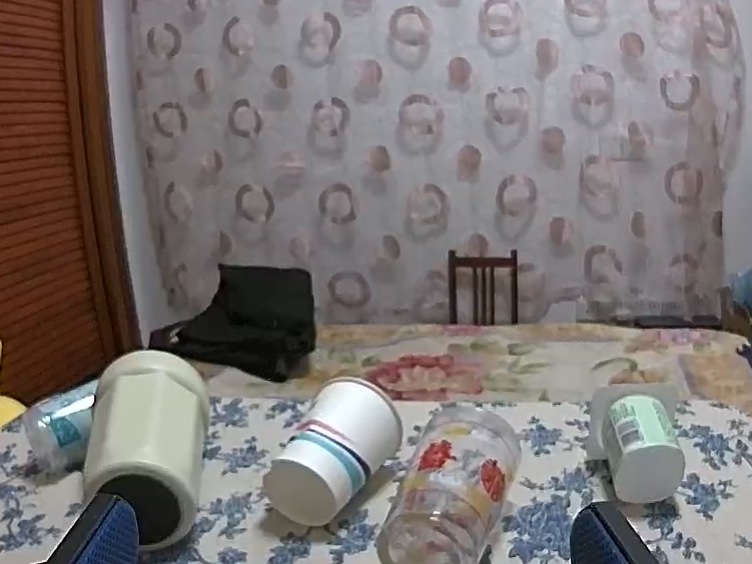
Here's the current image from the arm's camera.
For a 10 cm opening, is the white paper cup near (350,432) narrow enough?
yes
longest dimension the white paper cup near (350,432)
Measure in cm. Number only.
10.3
Give me the depth of the white paper cup near (350,432). Measure in cm. Number only.
37.9
